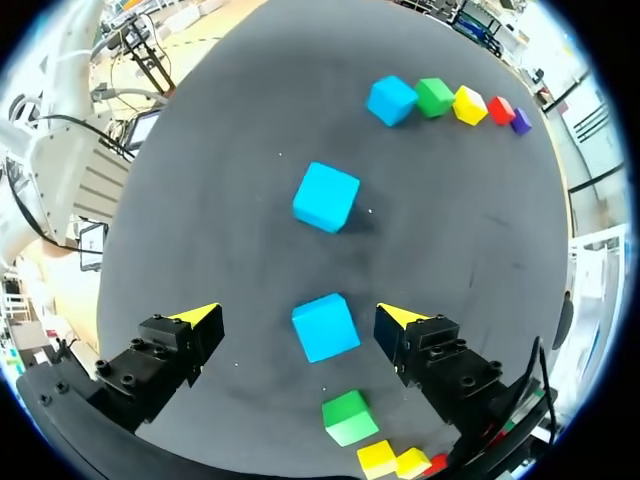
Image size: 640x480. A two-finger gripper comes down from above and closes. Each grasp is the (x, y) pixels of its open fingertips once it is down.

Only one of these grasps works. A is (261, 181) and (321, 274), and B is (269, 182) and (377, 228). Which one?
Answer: B

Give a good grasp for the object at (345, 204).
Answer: [[286, 187], [360, 220]]

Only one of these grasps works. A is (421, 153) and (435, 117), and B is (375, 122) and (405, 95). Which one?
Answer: B

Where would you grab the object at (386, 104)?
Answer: [[352, 82], [427, 133]]

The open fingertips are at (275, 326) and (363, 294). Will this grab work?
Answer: Yes

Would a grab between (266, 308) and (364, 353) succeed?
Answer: Yes

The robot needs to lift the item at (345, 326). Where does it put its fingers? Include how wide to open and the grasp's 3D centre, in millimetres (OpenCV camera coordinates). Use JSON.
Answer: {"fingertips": [[284, 336], [362, 305]], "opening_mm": 53, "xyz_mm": [11, 56, 125]}

